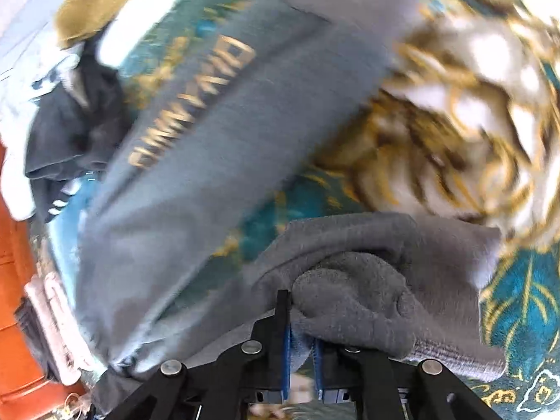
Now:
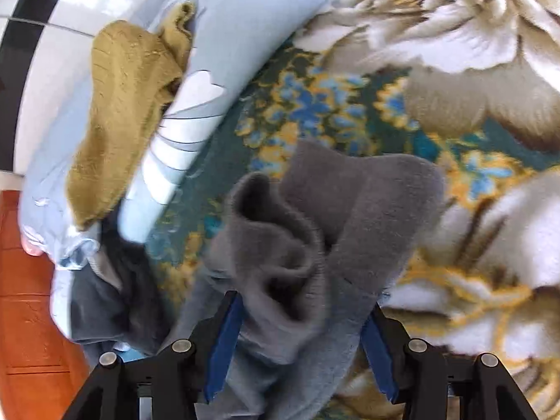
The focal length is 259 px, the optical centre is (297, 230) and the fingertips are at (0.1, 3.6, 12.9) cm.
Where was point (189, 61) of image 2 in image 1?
out of view
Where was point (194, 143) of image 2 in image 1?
out of view
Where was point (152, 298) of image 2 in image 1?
[117, 113]
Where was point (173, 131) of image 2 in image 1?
out of view
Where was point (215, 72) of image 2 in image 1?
out of view
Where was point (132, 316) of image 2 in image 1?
[94, 130]
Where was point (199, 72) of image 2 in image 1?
out of view
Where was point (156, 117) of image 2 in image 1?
out of view
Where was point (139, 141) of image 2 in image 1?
out of view
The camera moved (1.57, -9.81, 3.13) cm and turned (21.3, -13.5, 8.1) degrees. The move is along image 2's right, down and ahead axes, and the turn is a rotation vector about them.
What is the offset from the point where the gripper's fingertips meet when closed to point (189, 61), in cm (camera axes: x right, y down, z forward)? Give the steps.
Same point in image 1: out of view, so can't triangulate
Estimated depth ≈ 19.7 cm
Right of the camera ≈ -10.6 cm
Down from the camera ≈ -16.6 cm
Offset = (right, down, depth) - fingertips = (-10.6, -16.6, 19.7) - (0.1, 3.6, 12.9) = (-10.7, -20.2, 6.8) cm
Between the fingers? no
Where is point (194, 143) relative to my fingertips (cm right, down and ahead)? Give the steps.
Same point in image 1: out of view, so can't triangulate
Estimated depth ≈ 22.1 cm
Right of the camera ≈ -9.8 cm
Down from the camera ≈ -8.2 cm
Offset = (right, down, depth) - fingertips = (-9.8, -8.2, 22.1) - (0.1, 3.6, 12.9) = (-9.9, -11.8, 9.2) cm
Between the fingers? no
